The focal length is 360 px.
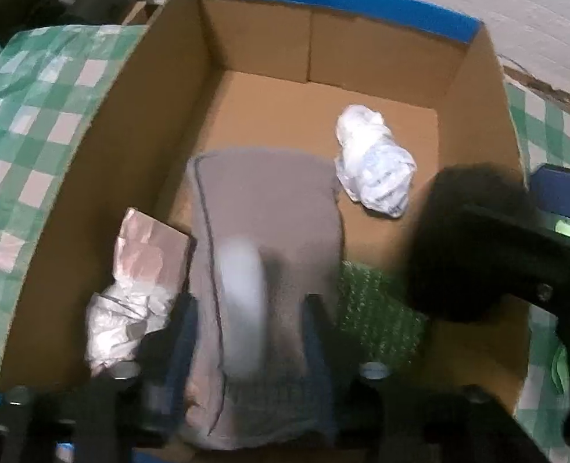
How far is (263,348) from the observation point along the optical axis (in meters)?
0.181

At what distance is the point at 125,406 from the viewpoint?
0.227 feet

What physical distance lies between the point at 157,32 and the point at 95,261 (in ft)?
0.509

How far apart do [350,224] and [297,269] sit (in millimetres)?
81

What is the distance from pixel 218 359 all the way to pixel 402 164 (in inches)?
6.49

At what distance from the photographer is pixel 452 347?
0.630 feet

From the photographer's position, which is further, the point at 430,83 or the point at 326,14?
the point at 430,83

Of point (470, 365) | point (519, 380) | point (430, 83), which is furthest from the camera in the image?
point (430, 83)

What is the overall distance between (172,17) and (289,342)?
0.743 feet

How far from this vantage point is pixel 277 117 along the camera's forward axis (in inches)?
11.71

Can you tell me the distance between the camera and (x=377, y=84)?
0.292m

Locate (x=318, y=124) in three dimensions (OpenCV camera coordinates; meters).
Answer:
(0.030, -0.091, 0.296)

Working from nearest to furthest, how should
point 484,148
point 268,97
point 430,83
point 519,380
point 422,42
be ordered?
point 519,380 < point 484,148 < point 422,42 < point 430,83 < point 268,97

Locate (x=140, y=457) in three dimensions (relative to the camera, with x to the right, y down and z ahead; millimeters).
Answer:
(-58, 99, 122)

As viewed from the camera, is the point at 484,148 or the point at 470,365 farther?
the point at 484,148

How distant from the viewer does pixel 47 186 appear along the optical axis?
0.911 ft

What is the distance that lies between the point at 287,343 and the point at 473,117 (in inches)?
7.68

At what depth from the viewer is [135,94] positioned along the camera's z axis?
0.197m

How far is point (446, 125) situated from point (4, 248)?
41.0 cm

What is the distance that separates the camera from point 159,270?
8.05 inches

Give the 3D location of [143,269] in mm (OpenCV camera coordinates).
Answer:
(-84, 23, 200)

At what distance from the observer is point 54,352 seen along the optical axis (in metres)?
0.161

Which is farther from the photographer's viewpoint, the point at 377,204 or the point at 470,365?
the point at 377,204
